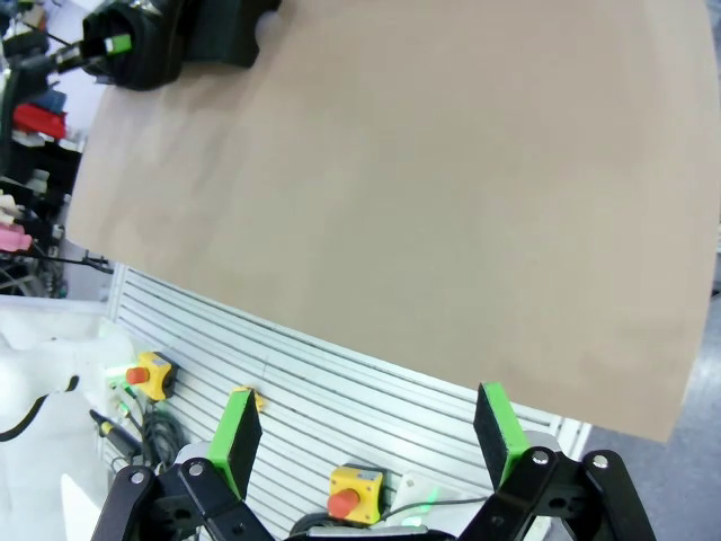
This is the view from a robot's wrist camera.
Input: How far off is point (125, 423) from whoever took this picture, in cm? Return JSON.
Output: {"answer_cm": 82.3}
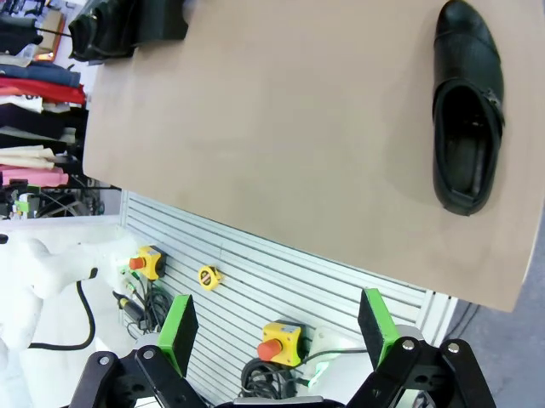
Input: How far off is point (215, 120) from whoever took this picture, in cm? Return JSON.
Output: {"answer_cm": 55.6}
